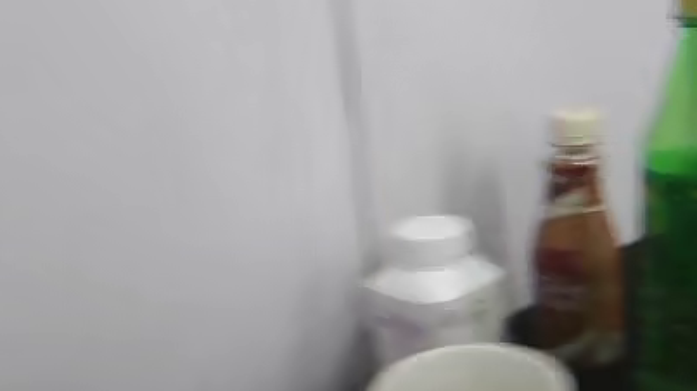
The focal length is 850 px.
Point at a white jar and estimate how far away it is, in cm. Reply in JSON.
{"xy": [434, 296], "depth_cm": 42.3}
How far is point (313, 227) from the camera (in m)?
0.454
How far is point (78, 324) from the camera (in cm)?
36.0
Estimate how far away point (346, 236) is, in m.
0.474
